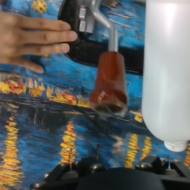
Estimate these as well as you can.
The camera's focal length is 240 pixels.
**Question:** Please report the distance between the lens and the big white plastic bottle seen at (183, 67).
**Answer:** 32.2 centimeters

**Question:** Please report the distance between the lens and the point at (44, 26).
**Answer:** 40.4 centimeters

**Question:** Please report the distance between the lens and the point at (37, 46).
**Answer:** 41.0 centimeters

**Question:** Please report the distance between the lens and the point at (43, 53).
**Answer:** 41.8 centimeters

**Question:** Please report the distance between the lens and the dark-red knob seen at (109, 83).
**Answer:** 24.6 centimeters

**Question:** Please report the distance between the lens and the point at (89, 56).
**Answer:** 43.6 centimeters

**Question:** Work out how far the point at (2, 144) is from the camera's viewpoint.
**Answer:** 50.6 centimeters

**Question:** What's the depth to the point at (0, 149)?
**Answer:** 50.9 centimeters

